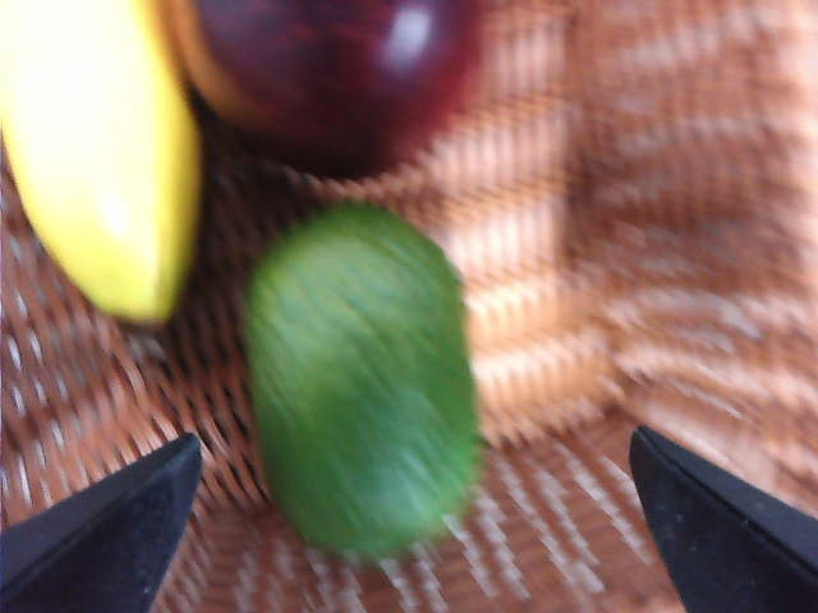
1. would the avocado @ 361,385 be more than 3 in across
no
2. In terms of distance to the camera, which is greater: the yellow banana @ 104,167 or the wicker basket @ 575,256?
the wicker basket
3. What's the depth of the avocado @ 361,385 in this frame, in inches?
around 4.7 in
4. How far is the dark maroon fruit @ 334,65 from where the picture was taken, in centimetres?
around 10.6 cm
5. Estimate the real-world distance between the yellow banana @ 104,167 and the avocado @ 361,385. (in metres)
around 0.069 m
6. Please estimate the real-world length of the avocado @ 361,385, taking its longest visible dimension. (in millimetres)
around 77 mm
